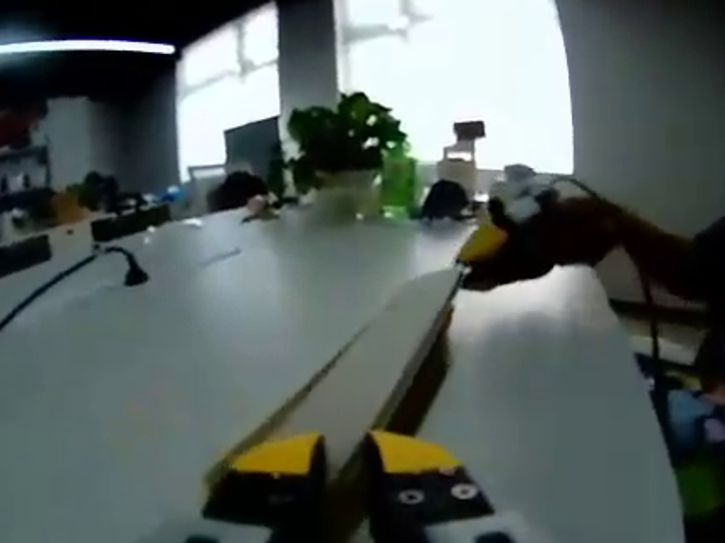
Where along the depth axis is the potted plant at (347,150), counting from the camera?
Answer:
36.6 in
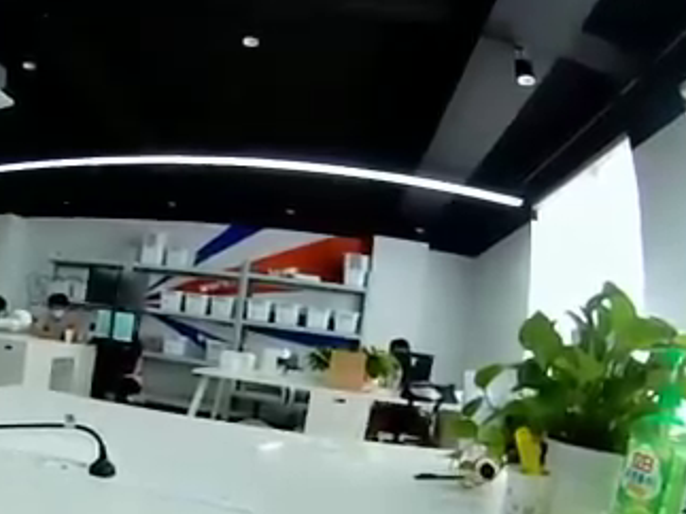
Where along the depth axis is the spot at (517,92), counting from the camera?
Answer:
107.6 in
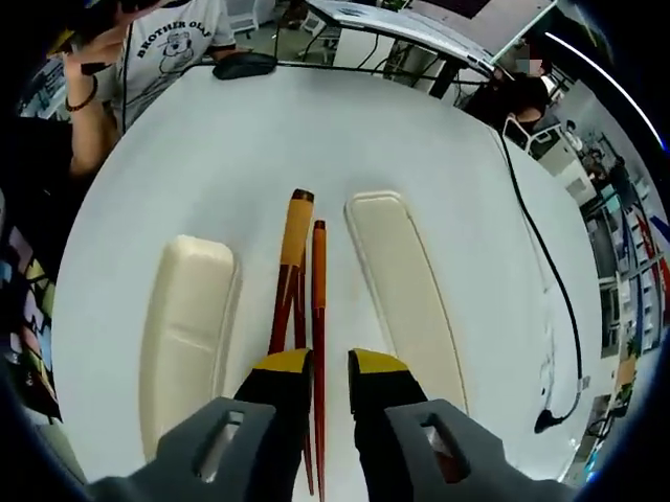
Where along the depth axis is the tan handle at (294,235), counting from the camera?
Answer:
5.3 in
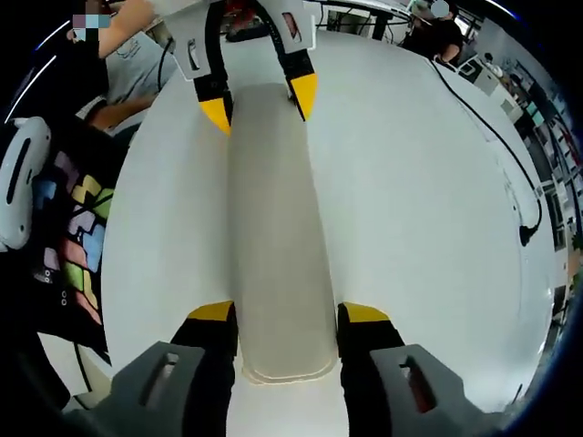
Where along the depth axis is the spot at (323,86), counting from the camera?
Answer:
7.7 in
